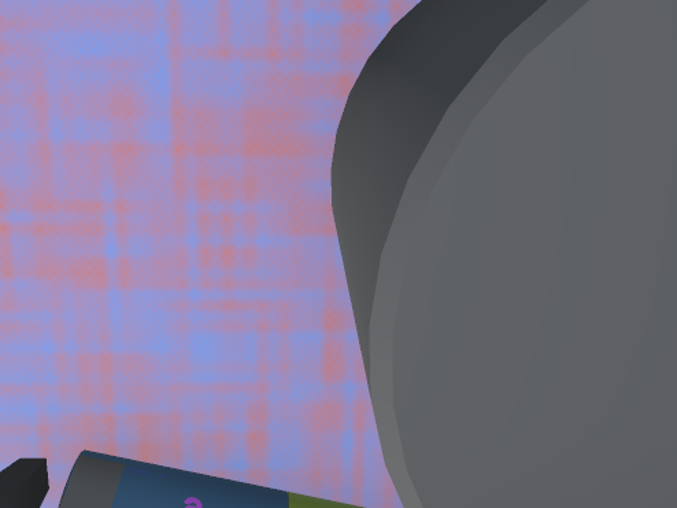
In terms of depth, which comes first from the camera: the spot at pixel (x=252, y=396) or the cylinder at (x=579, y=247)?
cylinder at (x=579, y=247)
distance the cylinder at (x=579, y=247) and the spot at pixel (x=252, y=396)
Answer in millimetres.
79
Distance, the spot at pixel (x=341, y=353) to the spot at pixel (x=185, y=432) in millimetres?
27
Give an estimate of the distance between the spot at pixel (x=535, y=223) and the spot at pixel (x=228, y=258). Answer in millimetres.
70
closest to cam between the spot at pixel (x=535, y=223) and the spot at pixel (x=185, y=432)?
spot at pixel (x=535, y=223)
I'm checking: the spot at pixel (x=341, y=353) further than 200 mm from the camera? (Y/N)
N
